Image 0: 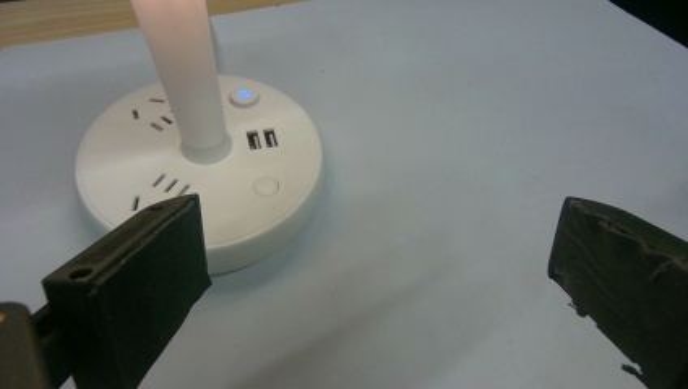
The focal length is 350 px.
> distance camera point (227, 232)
15.1 cm
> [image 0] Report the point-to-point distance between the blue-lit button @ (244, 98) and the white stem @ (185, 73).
6.4 cm
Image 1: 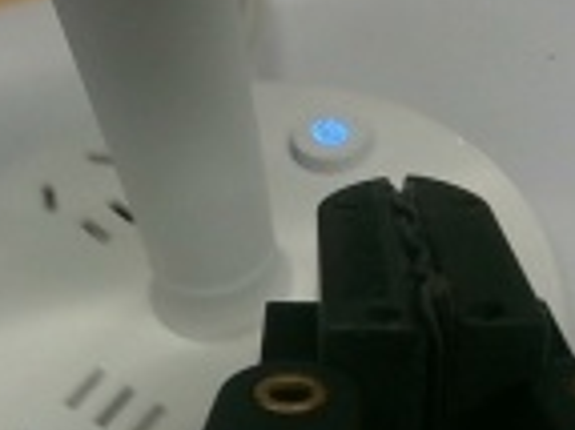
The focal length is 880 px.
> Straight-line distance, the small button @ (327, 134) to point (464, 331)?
10.0 cm
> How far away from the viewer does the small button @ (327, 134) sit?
17.1 cm
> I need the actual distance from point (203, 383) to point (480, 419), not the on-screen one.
6.8 cm
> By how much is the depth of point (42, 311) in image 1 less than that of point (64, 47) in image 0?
9.2 cm
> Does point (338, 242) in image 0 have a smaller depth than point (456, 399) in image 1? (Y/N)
N
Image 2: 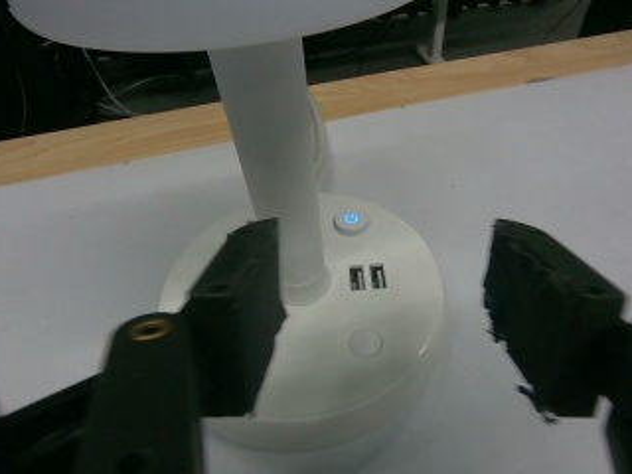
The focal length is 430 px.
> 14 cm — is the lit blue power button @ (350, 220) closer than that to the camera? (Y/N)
N
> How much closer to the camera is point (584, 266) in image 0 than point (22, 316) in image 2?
13.7 cm
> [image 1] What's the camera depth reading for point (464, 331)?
7.6 cm
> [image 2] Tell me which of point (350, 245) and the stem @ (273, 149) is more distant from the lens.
point (350, 245)
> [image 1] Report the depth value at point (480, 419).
7.7 cm
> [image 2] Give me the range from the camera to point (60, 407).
6.7 cm
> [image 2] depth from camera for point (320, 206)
20.6 cm
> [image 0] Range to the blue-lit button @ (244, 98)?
19.4 cm
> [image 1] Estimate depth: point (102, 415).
13.5 cm
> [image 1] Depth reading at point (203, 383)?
13.8 cm
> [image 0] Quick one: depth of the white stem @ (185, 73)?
13.0 cm
